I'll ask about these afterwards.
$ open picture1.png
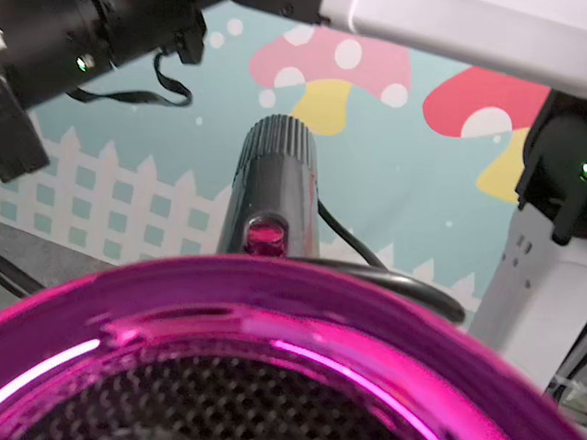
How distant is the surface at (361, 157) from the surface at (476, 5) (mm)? 408 mm
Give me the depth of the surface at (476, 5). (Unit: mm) 272 mm
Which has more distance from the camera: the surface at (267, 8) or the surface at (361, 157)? the surface at (361, 157)
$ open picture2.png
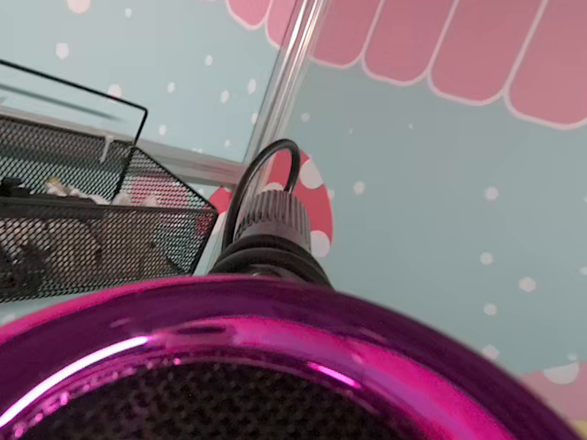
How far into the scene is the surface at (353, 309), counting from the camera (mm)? 75 mm
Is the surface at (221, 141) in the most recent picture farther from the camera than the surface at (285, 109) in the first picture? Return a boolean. true
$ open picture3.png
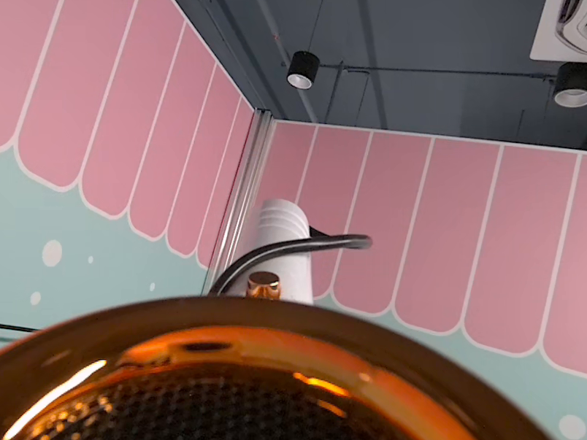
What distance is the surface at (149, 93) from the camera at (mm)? 689 mm
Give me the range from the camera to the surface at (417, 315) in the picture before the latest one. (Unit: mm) 750 mm
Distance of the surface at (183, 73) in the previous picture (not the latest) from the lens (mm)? 657 mm
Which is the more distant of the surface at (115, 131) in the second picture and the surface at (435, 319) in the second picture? the surface at (435, 319) in the second picture
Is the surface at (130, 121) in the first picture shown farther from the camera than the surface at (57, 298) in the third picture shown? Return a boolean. true
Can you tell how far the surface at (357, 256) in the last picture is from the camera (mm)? 888 mm
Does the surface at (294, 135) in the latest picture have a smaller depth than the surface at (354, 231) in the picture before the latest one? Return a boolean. false
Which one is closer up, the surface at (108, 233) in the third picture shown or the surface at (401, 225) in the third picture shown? the surface at (108, 233) in the third picture shown
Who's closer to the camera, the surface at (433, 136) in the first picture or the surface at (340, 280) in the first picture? the surface at (340, 280) in the first picture
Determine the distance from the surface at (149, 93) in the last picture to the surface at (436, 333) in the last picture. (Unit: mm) 562 mm
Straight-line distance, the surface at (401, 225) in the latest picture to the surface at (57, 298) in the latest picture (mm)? 573 mm
